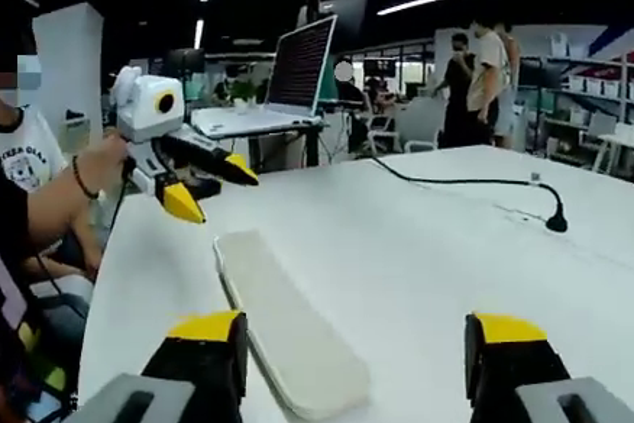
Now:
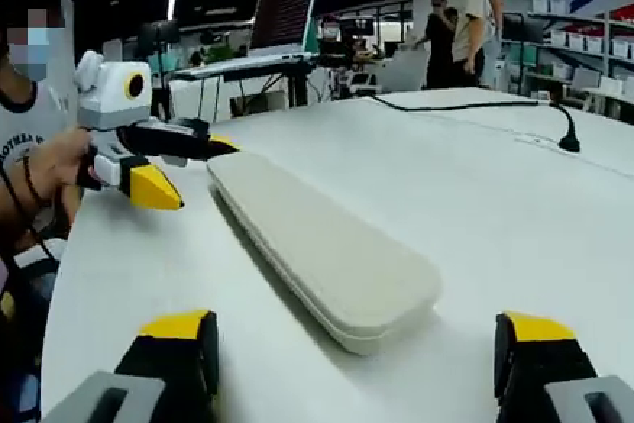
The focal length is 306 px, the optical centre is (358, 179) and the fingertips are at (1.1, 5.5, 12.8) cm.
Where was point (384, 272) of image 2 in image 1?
[324, 367]
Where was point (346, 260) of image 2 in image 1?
[299, 353]
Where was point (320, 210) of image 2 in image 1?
[289, 306]
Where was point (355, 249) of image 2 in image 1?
[307, 345]
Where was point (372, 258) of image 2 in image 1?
[317, 354]
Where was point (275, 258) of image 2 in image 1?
[251, 336]
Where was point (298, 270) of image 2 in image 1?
[265, 354]
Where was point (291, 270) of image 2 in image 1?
[261, 350]
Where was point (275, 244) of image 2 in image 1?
[252, 325]
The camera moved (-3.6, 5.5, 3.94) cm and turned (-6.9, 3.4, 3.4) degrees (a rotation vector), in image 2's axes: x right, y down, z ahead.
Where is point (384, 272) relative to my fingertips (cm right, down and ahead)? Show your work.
In image 1: (324, 367)
Lens distortion: too large to triangulate
Depth ≈ 13.2 cm
Right of the camera = (x − centre x) × depth ÷ focal length = (384 − 358) × 13.2 ÷ 306 = 1.1 cm
Down from the camera = (y − centre y) × depth ÷ focal length = (272 − 179) × 13.2 ÷ 306 = 4.0 cm
From the fingertips = (right, down, depth) − fingertips = (1.1, 4.0, 13.2) − (1.1, 5.5, 12.8) = (0.0, -1.5, 0.4) cm
Between the fingers? maybe
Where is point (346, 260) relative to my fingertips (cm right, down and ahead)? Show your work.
In image 1: (299, 353)
Lens distortion: too large to triangulate
Depth ≈ 14.0 cm
Right of the camera = (x − centre x) × depth ÷ focal length = (346 − 358) × 14.0 ÷ 306 = -0.5 cm
Down from the camera = (y − centre y) × depth ÷ focal length = (260 − 179) × 14.0 ÷ 306 = 3.7 cm
From the fingertips = (right, down, depth) − fingertips = (-0.5, 3.7, 14.0) − (1.1, 5.5, 12.8) = (-1.6, -1.8, 1.2) cm
Between the fingers? maybe
